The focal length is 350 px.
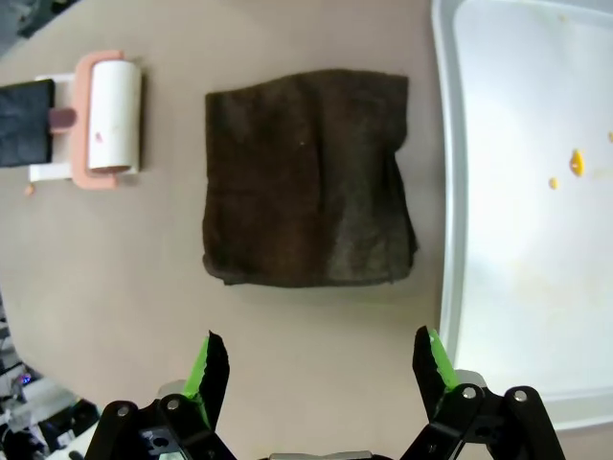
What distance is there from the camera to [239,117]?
270 mm

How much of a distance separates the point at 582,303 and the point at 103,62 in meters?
0.46

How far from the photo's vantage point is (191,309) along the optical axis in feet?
1.07

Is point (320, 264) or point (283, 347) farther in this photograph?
point (283, 347)

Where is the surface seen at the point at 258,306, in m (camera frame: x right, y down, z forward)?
(-0.043, 0.062, 0.300)

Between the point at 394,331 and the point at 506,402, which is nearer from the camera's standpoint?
the point at 506,402

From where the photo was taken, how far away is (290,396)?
0.30m

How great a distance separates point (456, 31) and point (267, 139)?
0.554 feet

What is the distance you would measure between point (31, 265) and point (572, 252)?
67.7 centimetres

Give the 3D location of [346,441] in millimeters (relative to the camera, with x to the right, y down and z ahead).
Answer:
(37, 195, 292)

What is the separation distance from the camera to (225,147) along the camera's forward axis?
10.99 inches

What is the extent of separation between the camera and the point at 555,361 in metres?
0.22

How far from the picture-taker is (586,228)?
0.668 ft

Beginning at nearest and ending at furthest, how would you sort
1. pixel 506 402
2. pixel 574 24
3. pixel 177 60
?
pixel 506 402 < pixel 574 24 < pixel 177 60

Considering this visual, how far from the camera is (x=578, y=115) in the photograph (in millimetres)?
194

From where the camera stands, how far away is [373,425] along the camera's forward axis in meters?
0.28

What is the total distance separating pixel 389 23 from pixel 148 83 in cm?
23.9

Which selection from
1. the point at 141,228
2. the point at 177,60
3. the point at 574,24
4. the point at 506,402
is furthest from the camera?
the point at 141,228

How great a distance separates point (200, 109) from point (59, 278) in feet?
1.06

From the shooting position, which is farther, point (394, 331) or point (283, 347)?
point (283, 347)

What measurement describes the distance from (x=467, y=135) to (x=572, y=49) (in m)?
0.12

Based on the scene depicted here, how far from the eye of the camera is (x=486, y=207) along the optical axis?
0.23 meters

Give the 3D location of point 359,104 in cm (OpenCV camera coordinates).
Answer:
(3.7, -9.2, 23.3)
